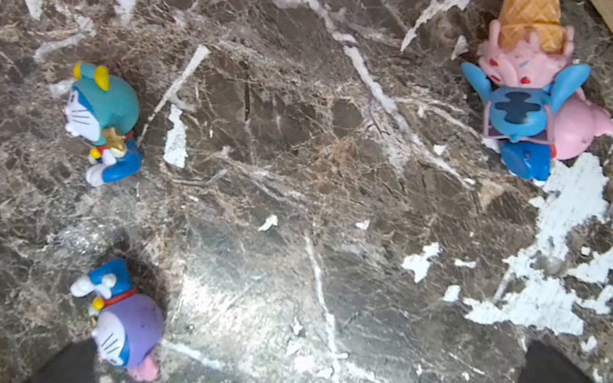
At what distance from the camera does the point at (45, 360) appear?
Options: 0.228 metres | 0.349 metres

0.228 metres

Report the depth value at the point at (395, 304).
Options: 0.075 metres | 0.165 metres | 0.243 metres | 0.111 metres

0.243 metres

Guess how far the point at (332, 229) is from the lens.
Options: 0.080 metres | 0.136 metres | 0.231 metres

0.231 metres

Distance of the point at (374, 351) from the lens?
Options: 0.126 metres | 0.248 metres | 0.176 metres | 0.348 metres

0.248 metres

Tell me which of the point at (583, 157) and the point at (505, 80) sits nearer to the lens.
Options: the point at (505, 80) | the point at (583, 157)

the point at (505, 80)

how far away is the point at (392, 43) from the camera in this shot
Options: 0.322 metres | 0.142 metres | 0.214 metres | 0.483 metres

0.214 metres

